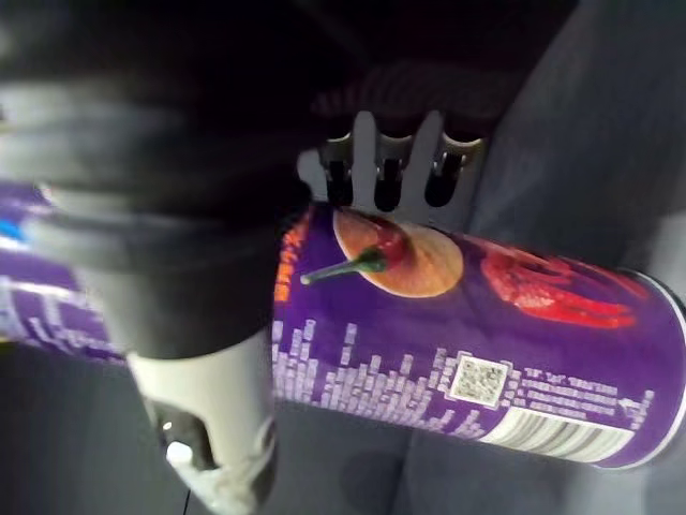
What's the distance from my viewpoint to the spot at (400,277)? 8.4 centimetres
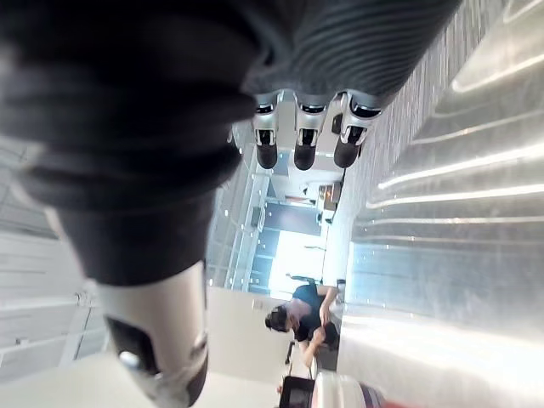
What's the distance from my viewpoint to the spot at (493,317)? 13.2 centimetres
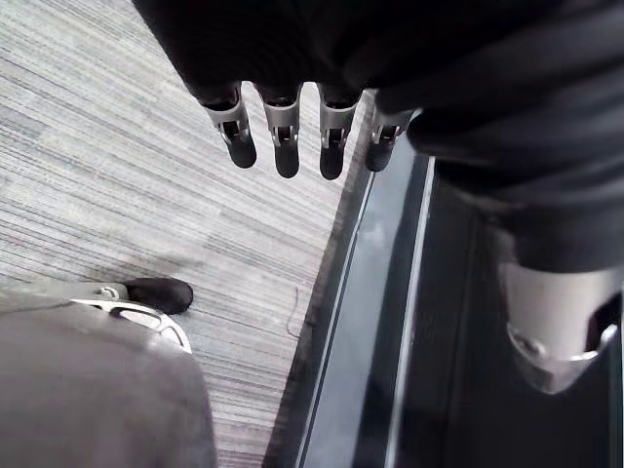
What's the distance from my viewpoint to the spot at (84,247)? 50.1 centimetres
